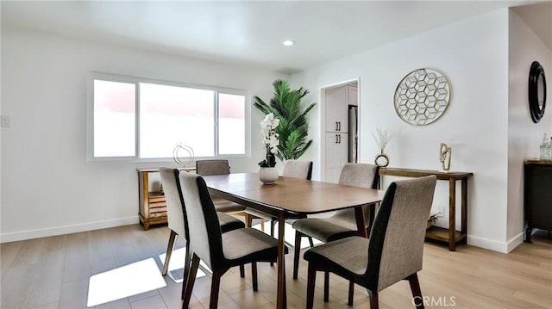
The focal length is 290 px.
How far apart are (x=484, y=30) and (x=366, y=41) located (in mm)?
1212

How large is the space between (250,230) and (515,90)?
296 cm

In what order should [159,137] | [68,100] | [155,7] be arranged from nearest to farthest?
[155,7] → [68,100] → [159,137]

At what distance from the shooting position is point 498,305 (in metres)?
1.87

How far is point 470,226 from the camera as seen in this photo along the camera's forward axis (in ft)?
9.96

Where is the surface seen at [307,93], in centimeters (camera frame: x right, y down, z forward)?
(54, -105, 497)

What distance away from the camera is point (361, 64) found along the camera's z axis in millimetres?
4070

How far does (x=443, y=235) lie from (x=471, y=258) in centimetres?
36

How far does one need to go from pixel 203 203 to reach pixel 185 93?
128 inches

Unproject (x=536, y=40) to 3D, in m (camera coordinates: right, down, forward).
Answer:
(3.04, -1.33, 3.41)

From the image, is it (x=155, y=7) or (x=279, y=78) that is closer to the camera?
(x=155, y=7)

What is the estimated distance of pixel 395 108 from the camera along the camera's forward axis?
365 cm

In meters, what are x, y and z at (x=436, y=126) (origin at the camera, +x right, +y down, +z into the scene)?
(1.81, -0.32, 3.27)

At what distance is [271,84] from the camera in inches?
201

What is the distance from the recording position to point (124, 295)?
6.59 feet

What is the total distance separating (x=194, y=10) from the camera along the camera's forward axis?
2756 millimetres

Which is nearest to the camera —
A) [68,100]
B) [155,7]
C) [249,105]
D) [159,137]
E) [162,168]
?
[162,168]

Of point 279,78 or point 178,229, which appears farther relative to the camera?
point 279,78

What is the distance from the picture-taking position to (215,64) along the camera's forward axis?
14.8 feet

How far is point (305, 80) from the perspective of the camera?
5.02m

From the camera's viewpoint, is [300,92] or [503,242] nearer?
[503,242]

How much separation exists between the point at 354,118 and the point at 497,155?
2.72 meters

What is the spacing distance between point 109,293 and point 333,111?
13.1 feet
